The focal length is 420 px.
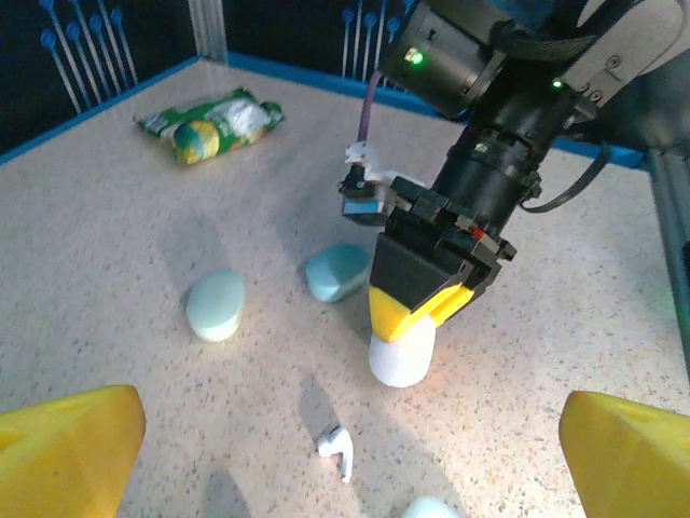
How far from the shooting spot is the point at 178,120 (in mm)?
509

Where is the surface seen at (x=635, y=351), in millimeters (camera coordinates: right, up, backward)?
(241, -77, -344)

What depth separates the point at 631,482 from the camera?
0.222 feet

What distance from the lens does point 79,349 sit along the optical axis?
0.314 m

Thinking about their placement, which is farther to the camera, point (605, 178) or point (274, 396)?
point (605, 178)

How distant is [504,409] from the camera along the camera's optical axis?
0.989 ft

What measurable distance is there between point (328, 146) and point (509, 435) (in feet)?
1.274

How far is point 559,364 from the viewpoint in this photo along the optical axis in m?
0.331

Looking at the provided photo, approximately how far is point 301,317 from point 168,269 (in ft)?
0.431

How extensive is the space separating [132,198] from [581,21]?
0.419 meters

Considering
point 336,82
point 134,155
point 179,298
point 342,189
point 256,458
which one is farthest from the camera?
point 336,82

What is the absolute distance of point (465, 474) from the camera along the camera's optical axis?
26.9 centimetres

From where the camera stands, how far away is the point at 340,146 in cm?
53.9

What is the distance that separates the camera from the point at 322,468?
26.7cm

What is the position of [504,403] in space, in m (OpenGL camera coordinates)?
(0.117, -0.106, -0.306)

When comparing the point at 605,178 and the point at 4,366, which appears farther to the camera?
the point at 605,178

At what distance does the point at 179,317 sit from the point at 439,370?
0.692 feet

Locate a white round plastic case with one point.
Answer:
[402,353]
